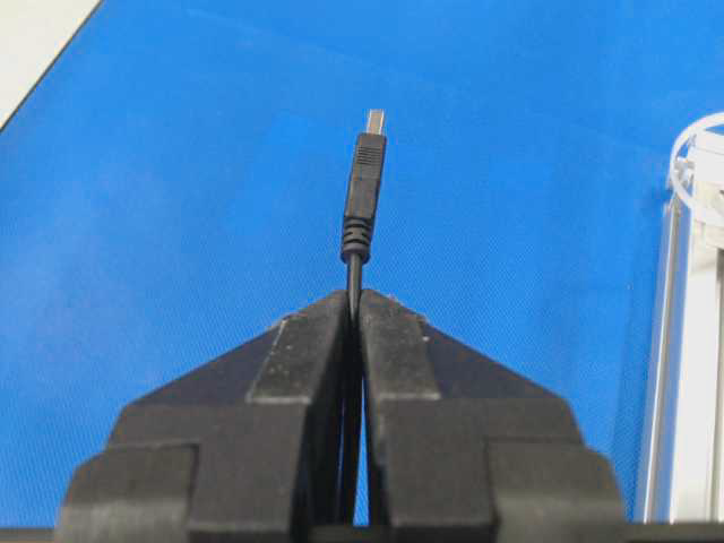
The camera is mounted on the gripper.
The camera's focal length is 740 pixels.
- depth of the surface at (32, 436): 24.8 cm.
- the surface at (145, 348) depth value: 26.8 cm.
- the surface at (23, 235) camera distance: 29.0 cm.
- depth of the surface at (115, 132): 32.0 cm.
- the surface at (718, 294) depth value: 26.2 cm.
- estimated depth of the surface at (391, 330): 12.5 cm.
